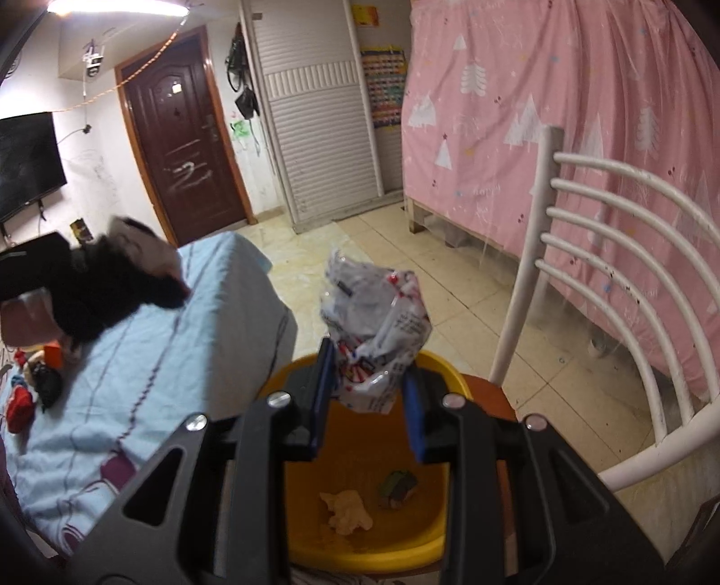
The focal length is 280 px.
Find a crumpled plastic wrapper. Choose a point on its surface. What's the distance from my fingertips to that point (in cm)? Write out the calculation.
Where the fingertips would meet: pixel (366, 360), depth ~ 12.9 cm
Crumpled plastic wrapper: pixel (376, 315), depth ~ 10.8 cm
Forward = object depth - fingertip depth = 10.8 - 12.9 = -2.1 cm
Right of the fingertips ~ 0.4 cm
Down from the fingertips ~ -2.4 cm
Total distance = sqrt(forward**2 + right**2 + down**2) = sqrt((-2.1)**2 + 0.4**2 + (-2.4)**2) = 3.2 cm
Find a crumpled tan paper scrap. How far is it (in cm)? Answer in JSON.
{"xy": [347, 511], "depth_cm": 30.1}
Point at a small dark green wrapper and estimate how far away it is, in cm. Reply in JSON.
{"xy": [398, 486], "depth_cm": 31.9}
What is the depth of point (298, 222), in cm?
201.1
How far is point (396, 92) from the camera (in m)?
1.770
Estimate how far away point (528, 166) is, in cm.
84.3
